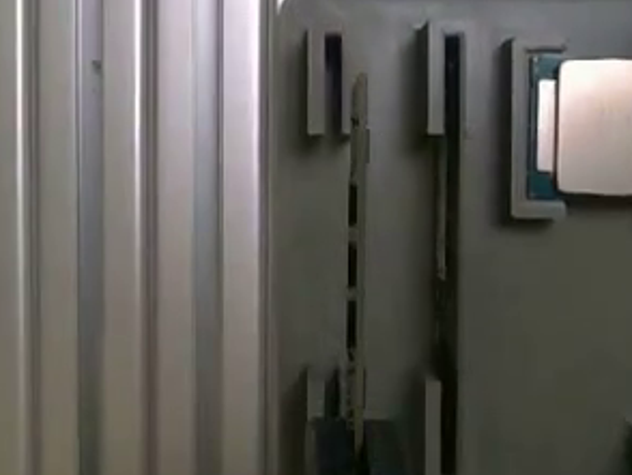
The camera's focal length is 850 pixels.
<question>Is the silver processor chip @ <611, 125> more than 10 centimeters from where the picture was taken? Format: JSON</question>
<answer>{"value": true}</answer>
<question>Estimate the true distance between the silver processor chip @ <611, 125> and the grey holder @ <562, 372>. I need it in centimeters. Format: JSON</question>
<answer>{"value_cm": 8.2}</answer>
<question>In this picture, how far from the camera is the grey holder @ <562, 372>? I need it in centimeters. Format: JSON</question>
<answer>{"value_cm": 28.3}</answer>
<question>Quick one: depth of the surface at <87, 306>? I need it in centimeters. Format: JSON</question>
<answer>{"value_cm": 28.5}</answer>
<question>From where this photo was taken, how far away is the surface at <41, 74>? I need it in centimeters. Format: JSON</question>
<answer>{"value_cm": 28.0}</answer>
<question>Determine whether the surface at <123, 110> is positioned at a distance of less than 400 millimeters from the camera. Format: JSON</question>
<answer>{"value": true}</answer>
